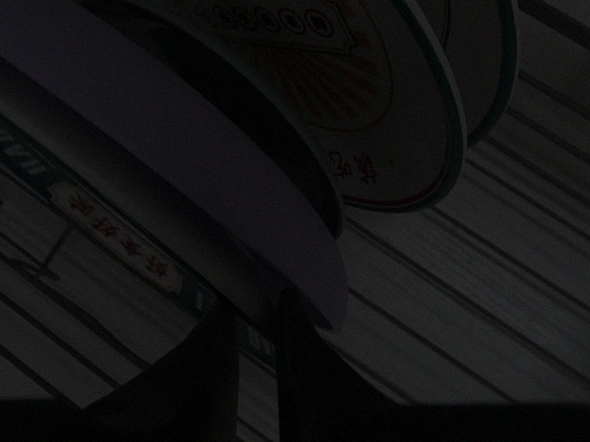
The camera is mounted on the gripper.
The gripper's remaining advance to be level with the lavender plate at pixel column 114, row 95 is 3.0 centimetres.
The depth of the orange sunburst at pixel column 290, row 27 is 19.2 centimetres.
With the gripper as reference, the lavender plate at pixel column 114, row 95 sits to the left.
